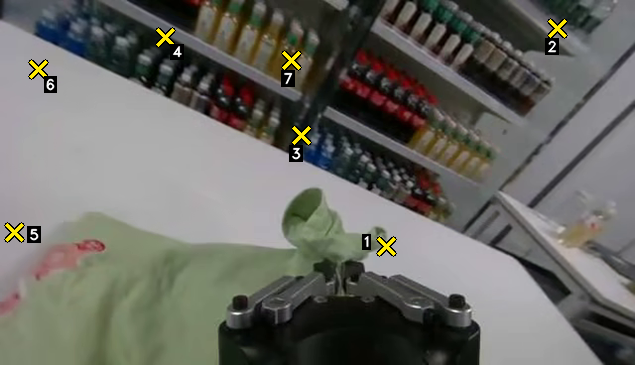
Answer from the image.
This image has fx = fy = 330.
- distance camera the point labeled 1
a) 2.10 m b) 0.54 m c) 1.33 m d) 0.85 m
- b) 0.54 m
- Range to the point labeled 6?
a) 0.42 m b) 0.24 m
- a) 0.42 m
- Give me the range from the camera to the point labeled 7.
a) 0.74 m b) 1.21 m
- b) 1.21 m
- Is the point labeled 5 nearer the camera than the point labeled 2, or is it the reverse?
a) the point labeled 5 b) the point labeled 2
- a) the point labeled 5
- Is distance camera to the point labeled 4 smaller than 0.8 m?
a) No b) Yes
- a) No
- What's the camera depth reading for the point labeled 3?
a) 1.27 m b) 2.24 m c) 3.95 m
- a) 1.27 m
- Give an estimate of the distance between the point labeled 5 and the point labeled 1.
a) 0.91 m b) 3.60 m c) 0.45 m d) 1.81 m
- c) 0.45 m
